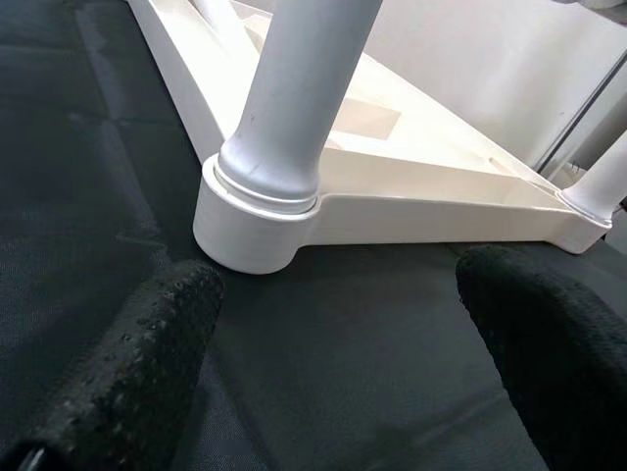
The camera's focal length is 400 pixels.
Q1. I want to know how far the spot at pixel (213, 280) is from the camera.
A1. 9.6 cm

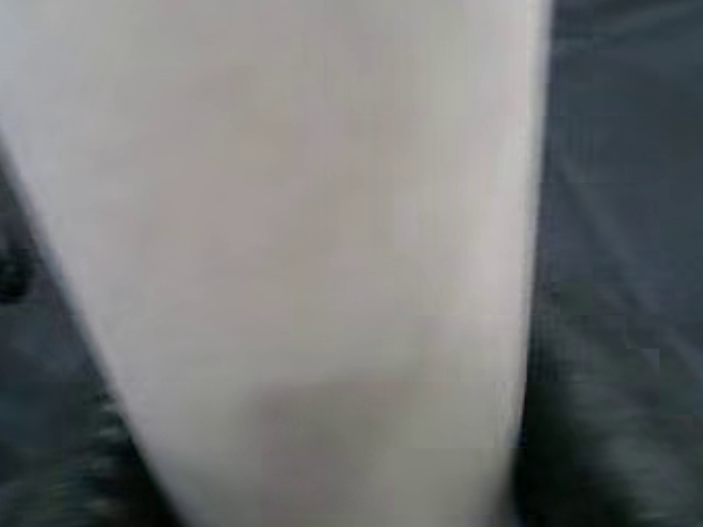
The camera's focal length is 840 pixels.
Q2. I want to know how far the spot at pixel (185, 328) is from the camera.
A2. 5.3 cm

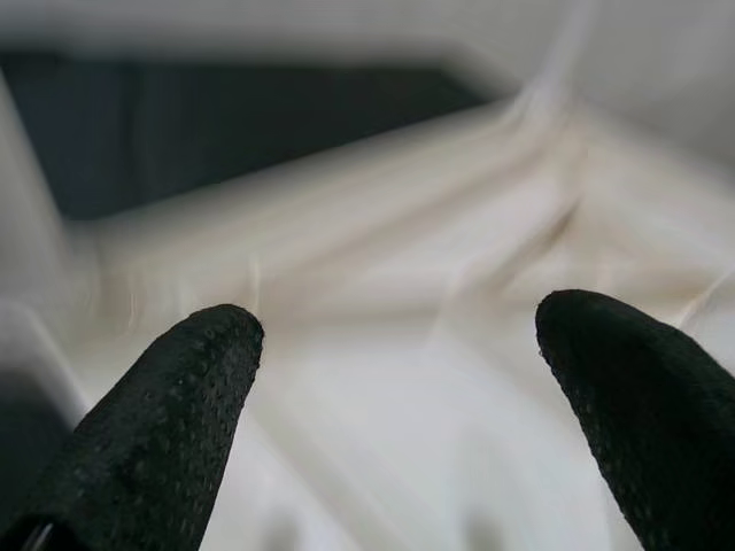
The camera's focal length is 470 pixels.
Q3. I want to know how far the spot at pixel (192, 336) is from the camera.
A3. 7.9 cm

